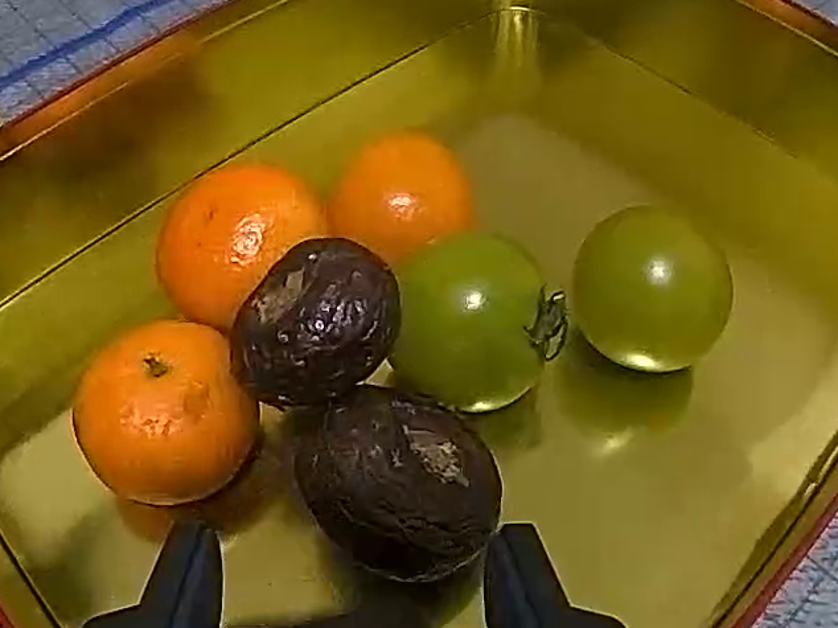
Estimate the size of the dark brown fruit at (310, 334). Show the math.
Actual size ≈ 3.3 cm
Opposite edges: (260, 398), (373, 255)
Size in pixels = √((373 - 260)² + (398 - 255)²) = 182 px
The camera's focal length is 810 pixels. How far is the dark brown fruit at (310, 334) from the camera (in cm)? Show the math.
Depth = focal length · actual size / size in pixels = 810 · 3.3 / 182 = 14.7 cm
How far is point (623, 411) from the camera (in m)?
0.17
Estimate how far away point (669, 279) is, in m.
0.16
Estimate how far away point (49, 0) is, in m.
0.31
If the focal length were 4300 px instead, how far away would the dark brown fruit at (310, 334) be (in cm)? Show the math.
Depth = focal length · actual size / size in pixels = 4300 · 3.3 / 182 = 78.0 cm
